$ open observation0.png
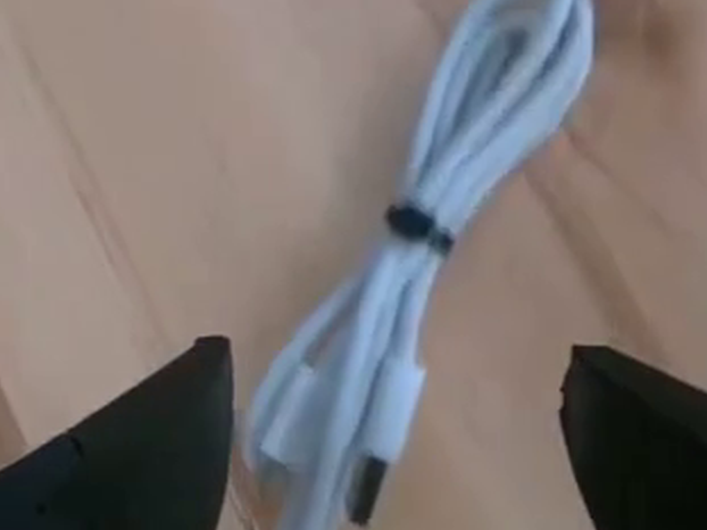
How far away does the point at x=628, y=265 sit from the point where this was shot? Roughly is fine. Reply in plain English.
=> Roughly 13 cm from the viewpoint.
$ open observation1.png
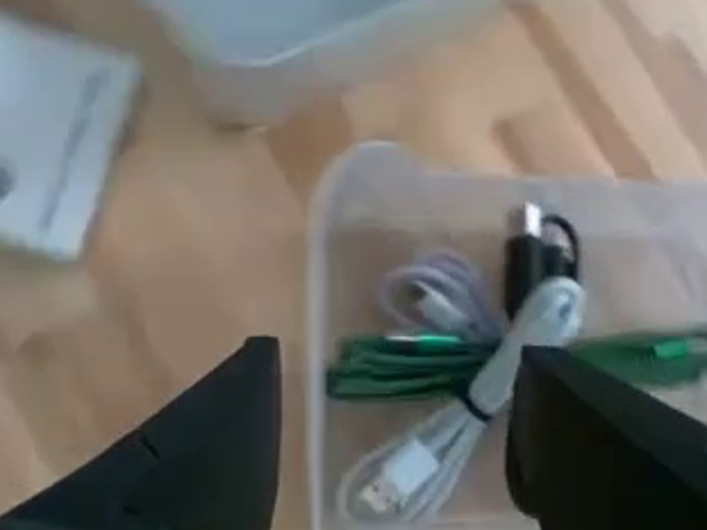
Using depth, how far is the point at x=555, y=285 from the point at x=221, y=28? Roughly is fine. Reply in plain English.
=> Around 17 cm.
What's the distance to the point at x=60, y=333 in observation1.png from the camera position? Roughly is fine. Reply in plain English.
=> I'd estimate 28 cm.
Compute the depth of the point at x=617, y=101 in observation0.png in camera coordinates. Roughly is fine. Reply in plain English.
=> 13 cm from the camera.
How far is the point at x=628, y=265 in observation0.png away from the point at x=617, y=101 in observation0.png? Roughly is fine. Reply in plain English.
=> Looks like 3 cm.
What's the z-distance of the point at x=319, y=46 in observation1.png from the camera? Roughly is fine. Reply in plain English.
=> About 23 cm from the camera.
